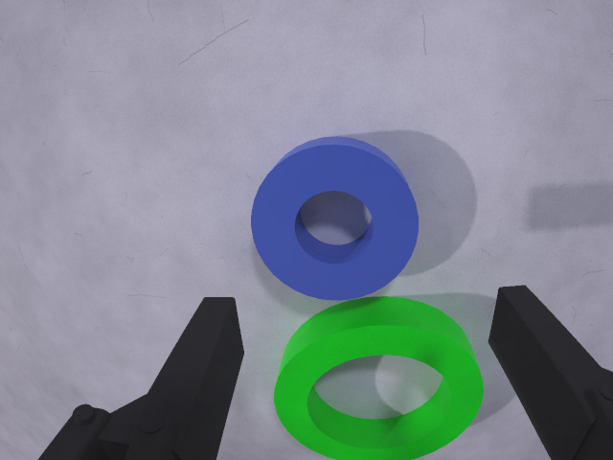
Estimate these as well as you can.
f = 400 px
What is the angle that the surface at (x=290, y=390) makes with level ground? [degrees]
about 0 deg
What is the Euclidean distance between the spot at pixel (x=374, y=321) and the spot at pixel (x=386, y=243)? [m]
about 0.038 m
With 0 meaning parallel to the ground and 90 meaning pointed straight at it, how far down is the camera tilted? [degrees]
about 66 deg
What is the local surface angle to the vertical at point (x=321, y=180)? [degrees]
about 90 deg
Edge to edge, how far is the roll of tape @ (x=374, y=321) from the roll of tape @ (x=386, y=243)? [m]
about 0.012 m
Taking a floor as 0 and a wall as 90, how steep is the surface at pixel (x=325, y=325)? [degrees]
about 90 deg
